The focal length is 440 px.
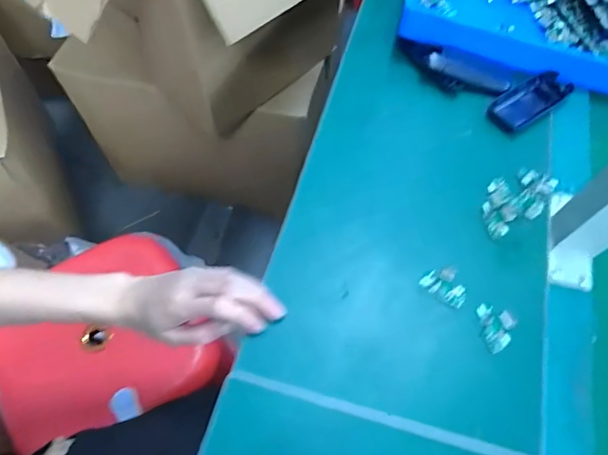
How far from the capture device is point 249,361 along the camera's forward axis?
1.222 feet

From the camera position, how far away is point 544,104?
1.643 ft

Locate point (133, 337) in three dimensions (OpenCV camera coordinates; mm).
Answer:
(-254, 164, 662)

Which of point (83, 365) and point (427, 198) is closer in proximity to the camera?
point (427, 198)

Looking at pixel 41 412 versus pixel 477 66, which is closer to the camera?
pixel 477 66

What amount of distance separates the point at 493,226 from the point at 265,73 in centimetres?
56.6

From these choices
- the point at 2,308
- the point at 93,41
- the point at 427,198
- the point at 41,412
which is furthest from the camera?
the point at 93,41

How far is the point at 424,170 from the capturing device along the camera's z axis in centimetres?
48.7

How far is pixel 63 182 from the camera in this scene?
123.8cm

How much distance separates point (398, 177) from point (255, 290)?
211mm

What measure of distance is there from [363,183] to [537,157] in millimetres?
184

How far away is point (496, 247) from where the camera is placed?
0.436 metres

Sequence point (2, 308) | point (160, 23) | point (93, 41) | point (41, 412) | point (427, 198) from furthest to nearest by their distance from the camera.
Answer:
point (93, 41) > point (160, 23) > point (41, 412) > point (427, 198) > point (2, 308)

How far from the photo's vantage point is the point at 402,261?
1.469 feet

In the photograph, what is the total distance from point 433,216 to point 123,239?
505 millimetres

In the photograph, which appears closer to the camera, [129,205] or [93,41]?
[93,41]

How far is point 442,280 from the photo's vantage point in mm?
401

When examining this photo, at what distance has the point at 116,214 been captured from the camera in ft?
4.279

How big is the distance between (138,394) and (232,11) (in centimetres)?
54.6

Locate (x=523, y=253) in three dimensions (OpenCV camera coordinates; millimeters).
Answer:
(211, 25, 426)

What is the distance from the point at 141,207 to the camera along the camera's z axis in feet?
4.270

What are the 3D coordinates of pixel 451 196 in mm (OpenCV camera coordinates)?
(156, -33, 472)

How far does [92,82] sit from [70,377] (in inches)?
25.80
